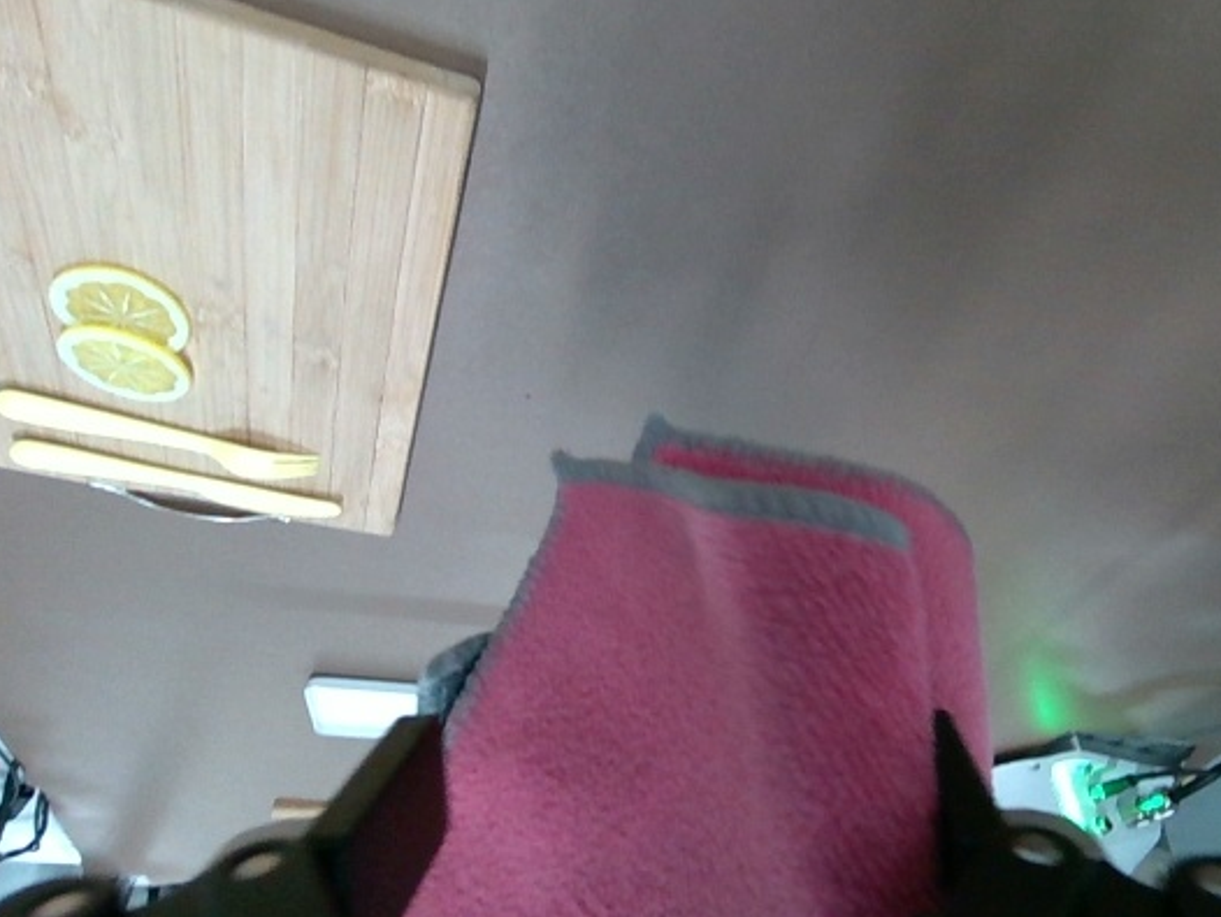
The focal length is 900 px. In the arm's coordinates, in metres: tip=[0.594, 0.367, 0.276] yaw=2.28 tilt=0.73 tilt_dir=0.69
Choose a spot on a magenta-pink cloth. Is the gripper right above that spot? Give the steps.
Magenta-pink cloth: pixel (692, 725)
Going straight down, the gripper lands at: (705, 19)
Error right in the image: about 0.005 m
Error up in the image: about 0.024 m, after correcting for the viewing angle (in raw pixels, the point is below the landing spot)
Image right, in the arm's axes = (cos(yaw), sin(yaw)) = (cos(2.28), sin(2.28)) = (-0.651, 0.759)
Image up, in the arm's axes = (-sin(yaw), cos(yaw)) = (-0.759, -0.651)
Move = error right * image right + error up * image up = 0.005 * (-0.651, 0.759) + 0.024 * (-0.759, -0.651) = (-0.021, -0.012) m
Goal = tip + move = (0.594, 0.367) + (-0.021, -0.012) = (0.573, 0.355) m
Length of the move = sqrt((-0.021)^2 + (-0.012)^2) = 0.024 m
Lined up (within 0.02 m)? 0.024 >= 0.02, so no
